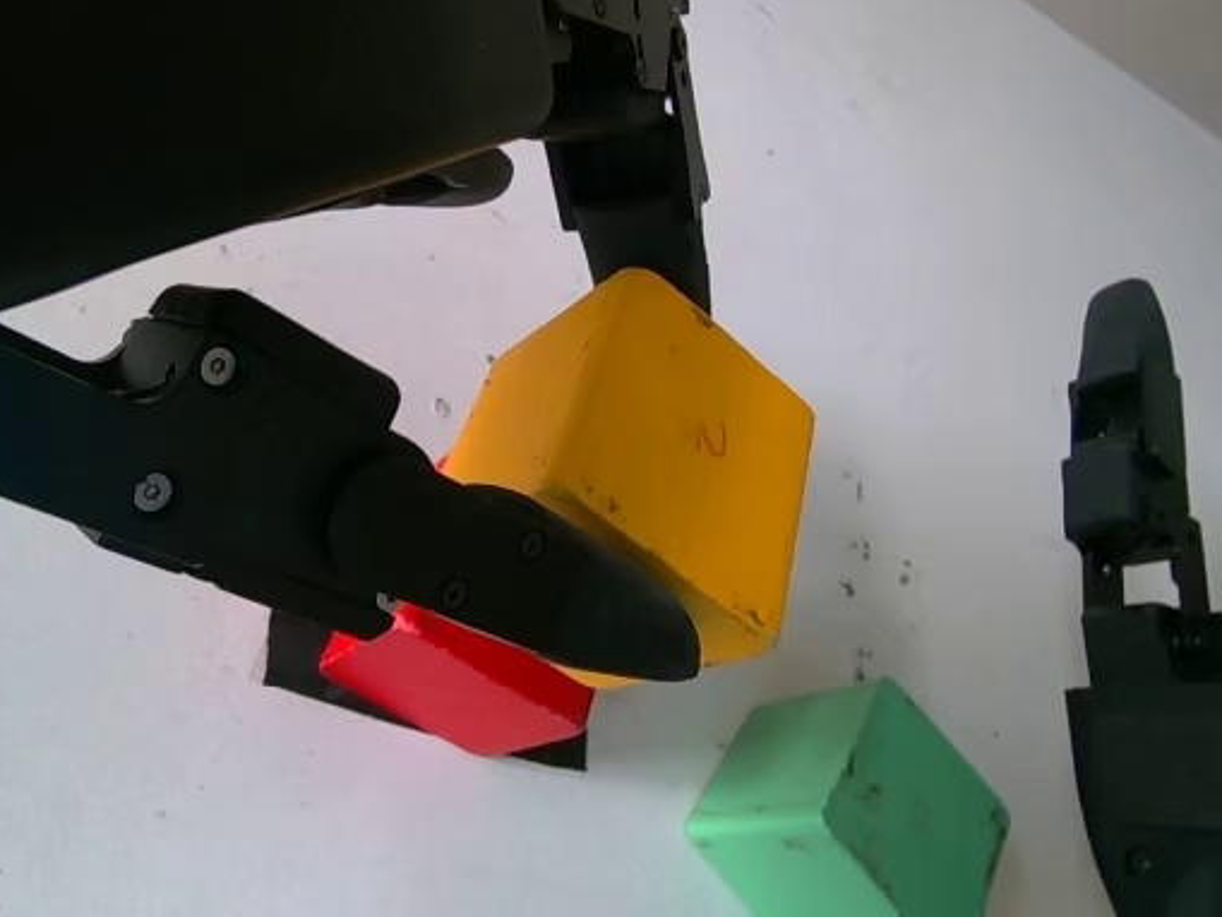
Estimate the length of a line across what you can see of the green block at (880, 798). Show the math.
Physical size ≈ 6.6 cm
Opposite edges: (702, 798), (997, 798)
Apparent size = 997 - 702 = 295 px
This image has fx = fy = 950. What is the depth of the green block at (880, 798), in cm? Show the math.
Depth = focal length * physical size / apparent size = 950 * 6.6 / 295 = 21.3 cm
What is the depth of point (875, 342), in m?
0.341
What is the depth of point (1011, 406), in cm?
36.3
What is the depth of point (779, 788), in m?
0.212
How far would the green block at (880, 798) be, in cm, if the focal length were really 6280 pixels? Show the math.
Depth = focal length * physical size / apparent size = 6280 * 6.6 / 295 = 140.5 cm
